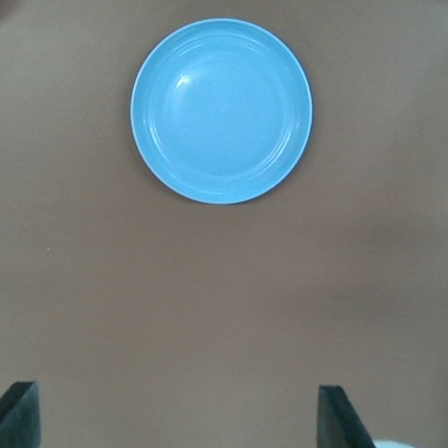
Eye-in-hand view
Identify whether the blue plate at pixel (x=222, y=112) is left or right of the gripper in the image.
A) left
B) right

B

In the gripper frame, where vertically is the blue plate compared with the gripper's line of pointing?
A) 0.142 meters up
B) 0.142 meters down

A

I need the approach-axis distance from the fingertips to the blue plate.
A) 0.393 meters
B) 0.214 meters

A

